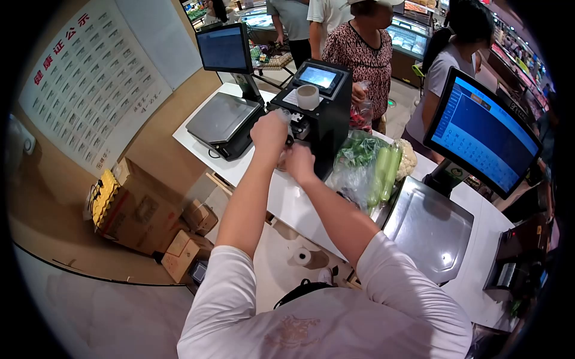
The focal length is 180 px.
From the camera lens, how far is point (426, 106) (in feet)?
1.883

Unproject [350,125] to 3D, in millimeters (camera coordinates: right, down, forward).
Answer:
(299, -229, 797)

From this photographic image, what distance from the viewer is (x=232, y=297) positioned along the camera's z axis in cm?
23.3

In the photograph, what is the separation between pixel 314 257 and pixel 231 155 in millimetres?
967

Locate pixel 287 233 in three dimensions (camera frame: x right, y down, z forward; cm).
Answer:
(1.4, 49.2, 149.3)

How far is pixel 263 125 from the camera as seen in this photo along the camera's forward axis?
39.8 centimetres

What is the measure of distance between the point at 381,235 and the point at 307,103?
0.352 metres

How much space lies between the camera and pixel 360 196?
62.5cm

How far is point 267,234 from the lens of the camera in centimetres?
154.4

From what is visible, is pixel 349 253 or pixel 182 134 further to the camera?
pixel 182 134

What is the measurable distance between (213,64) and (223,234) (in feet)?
4.117

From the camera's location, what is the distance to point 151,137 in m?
0.947

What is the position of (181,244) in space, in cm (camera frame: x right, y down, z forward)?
(-80.3, 53.9, 118.4)

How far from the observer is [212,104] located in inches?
35.67

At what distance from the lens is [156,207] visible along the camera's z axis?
3.167 feet

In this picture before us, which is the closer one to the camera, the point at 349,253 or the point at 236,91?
the point at 349,253

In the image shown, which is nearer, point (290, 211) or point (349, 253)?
point (349, 253)

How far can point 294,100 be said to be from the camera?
0.482m

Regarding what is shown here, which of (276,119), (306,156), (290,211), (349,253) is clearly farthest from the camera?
(290,211)

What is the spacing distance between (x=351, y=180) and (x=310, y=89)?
38.3cm

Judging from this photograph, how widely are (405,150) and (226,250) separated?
0.713 metres

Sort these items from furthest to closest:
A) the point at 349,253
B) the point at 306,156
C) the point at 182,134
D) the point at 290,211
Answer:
the point at 182,134 → the point at 290,211 → the point at 306,156 → the point at 349,253

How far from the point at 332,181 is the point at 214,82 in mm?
1140
